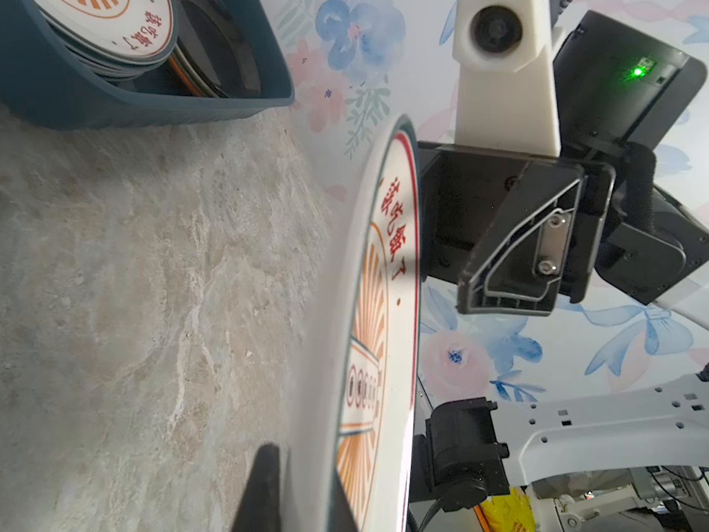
| the dark plate seen at (209,32) approach depth from fingertips (cm) | 43 |
| pre-approach fingertip alignment for the bin seen at (11,51) (cm; use signs: + is right and down) | (-15, -6) |
| end effector centering move for the dark plate seen at (209,32) (cm; count right and down as positive) | (-10, -5) |
| the bin seen at (11,51) forward distance from tips along the gripper's pointing direction (cm) | 17 |
